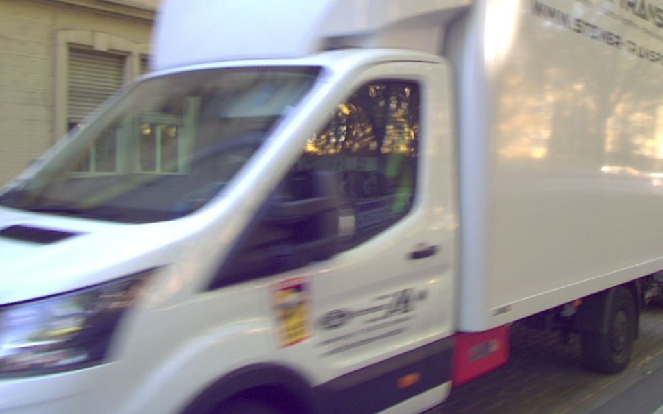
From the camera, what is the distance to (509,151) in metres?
3.77

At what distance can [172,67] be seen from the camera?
374 centimetres

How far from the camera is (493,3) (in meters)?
3.55

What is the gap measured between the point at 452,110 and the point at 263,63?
3.46ft

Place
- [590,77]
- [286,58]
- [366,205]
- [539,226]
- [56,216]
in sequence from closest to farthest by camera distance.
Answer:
[56,216] < [286,58] < [366,205] < [539,226] < [590,77]

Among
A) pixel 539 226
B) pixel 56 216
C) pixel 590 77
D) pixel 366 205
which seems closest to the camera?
pixel 56 216

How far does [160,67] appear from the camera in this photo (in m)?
3.94

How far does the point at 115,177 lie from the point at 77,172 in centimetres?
54

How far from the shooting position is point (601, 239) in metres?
4.78

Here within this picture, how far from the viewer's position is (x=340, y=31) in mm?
3251

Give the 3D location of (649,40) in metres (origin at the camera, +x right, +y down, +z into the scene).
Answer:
(2.51, -1.26, 5.28)

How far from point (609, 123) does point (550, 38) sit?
3.52 ft

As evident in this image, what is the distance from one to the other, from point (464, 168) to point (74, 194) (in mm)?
1940

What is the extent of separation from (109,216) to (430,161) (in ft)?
5.08

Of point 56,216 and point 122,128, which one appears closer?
point 56,216

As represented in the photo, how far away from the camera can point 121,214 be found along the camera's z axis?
2711 millimetres

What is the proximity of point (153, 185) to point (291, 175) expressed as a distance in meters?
0.58

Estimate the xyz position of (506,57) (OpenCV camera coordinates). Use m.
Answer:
(0.95, -0.78, 3.66)

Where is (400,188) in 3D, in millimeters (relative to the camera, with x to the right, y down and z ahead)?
(363, -91, 3574)

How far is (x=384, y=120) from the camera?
3.46 meters

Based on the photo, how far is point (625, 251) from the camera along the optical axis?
5.15 metres

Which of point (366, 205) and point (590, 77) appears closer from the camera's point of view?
point (366, 205)

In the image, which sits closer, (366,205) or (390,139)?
(390,139)
